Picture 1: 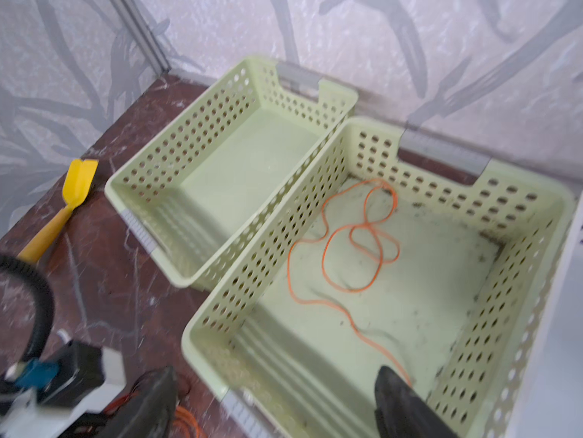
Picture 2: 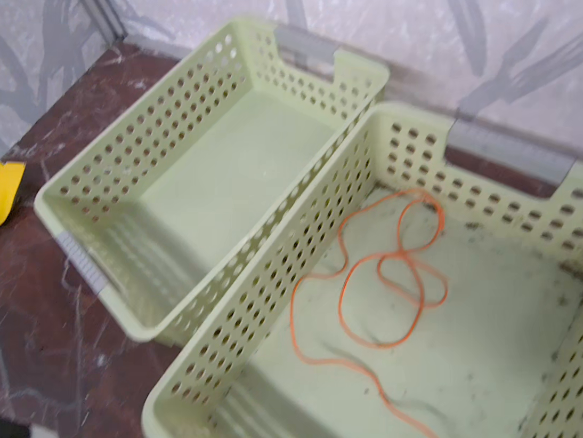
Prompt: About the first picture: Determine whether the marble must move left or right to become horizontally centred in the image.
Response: right

